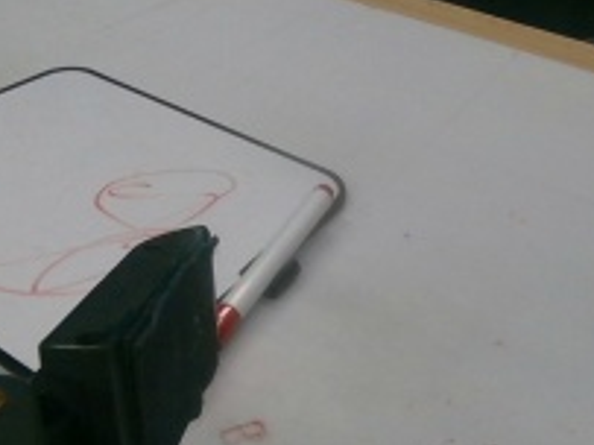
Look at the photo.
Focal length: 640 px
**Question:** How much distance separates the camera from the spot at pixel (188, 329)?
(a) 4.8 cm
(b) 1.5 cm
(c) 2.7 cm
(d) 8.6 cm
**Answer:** (d)

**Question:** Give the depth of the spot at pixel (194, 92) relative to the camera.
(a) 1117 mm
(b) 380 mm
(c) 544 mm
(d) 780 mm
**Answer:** (b)

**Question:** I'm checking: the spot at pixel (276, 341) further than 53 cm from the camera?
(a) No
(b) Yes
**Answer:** (a)

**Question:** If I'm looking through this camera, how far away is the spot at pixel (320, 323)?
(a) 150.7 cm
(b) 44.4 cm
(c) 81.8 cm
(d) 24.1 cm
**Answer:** (d)

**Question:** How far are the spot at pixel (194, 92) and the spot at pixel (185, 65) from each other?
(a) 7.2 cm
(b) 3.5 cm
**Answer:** (b)

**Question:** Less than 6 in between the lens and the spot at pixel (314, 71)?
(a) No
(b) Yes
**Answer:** (a)

